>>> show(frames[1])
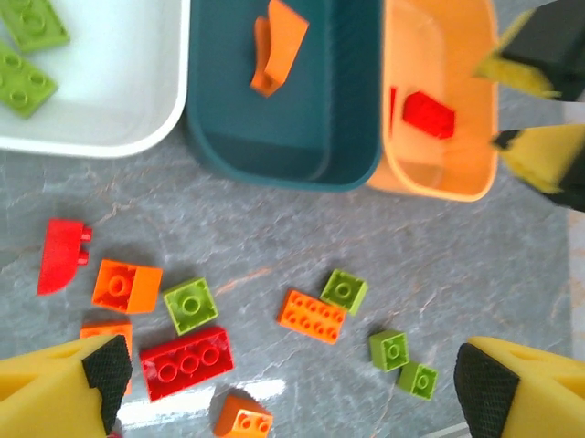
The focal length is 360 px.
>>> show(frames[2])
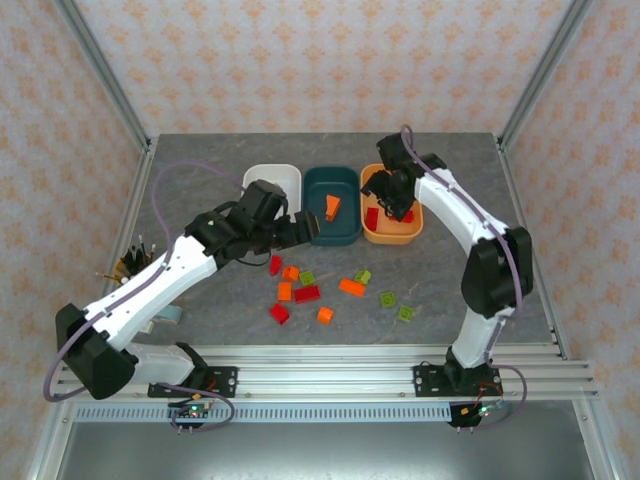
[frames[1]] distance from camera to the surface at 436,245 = 43 cm
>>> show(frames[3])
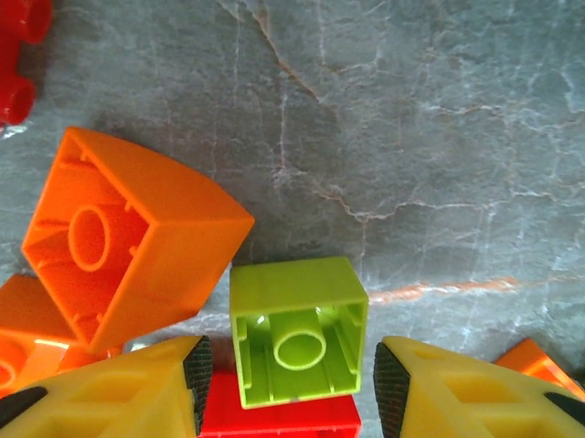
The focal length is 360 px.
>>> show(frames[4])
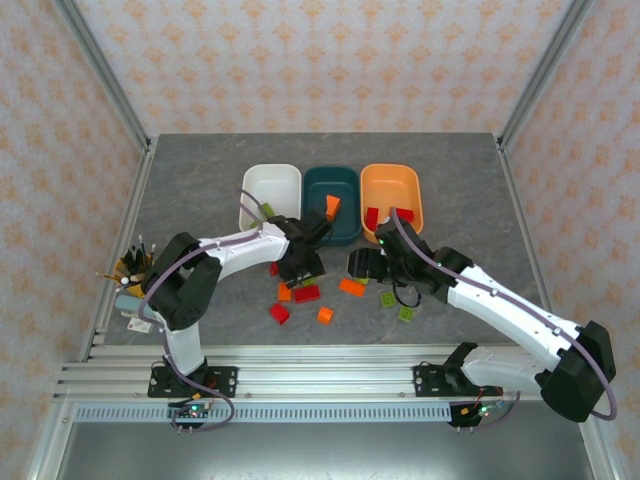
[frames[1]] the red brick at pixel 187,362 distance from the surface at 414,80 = 38 cm
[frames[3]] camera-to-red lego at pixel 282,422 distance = 10 cm
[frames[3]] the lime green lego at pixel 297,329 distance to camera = 9 cm
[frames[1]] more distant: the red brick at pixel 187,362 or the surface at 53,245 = the red brick at pixel 187,362
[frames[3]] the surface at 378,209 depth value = 10 cm
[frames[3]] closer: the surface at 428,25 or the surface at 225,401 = the surface at 428,25
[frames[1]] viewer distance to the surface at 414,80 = 41 cm
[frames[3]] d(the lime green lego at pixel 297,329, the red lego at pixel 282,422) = 3 cm
